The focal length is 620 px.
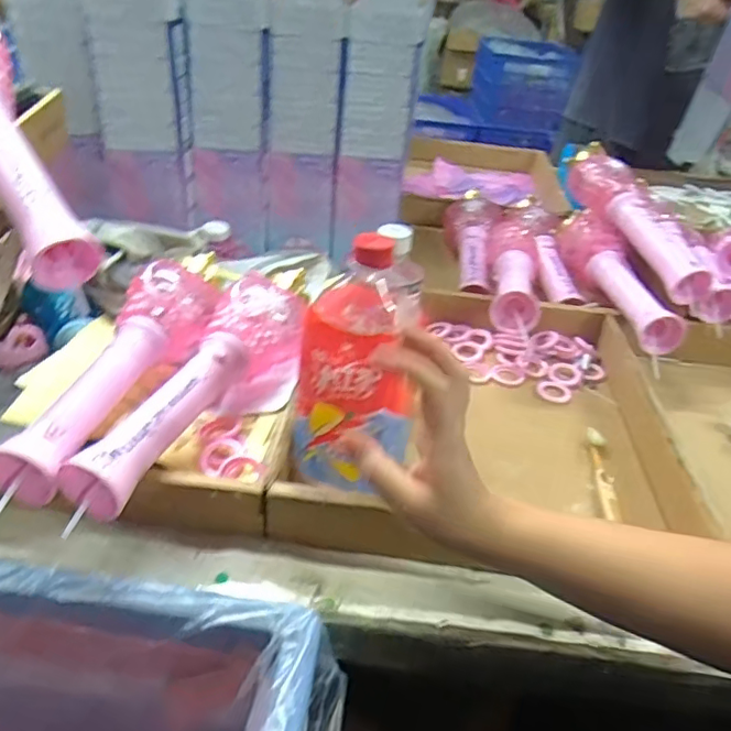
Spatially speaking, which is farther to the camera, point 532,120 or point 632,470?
point 532,120

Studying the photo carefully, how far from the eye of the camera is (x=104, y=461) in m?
0.42

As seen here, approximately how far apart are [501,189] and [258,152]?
2.116 ft

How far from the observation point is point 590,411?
655mm

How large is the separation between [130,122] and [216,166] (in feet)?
0.36

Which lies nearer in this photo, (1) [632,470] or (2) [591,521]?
(2) [591,521]

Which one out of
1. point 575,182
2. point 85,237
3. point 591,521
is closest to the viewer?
point 591,521

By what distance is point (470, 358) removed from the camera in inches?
28.74

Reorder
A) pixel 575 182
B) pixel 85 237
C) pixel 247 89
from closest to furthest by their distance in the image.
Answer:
pixel 85 237 → pixel 247 89 → pixel 575 182

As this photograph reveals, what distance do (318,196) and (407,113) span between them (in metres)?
0.16

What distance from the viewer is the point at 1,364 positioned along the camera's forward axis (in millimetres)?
599

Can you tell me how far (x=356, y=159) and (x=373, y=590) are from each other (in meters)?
0.55

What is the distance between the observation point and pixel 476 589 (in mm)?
473

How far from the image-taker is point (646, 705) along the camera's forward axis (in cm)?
45.6

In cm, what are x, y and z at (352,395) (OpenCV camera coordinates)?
(-1.0, 2.3, 47.1)

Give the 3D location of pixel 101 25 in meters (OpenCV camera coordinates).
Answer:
(-0.271, -0.349, 0.637)

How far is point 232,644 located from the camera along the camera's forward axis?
416 mm

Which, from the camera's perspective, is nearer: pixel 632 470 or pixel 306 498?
pixel 306 498

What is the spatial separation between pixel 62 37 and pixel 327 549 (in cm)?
59.0

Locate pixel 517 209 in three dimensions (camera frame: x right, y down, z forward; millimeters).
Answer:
(247, -252, 1003)

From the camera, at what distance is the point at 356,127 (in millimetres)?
775

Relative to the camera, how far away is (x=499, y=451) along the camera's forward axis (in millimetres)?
596

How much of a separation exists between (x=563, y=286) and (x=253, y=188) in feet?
1.42
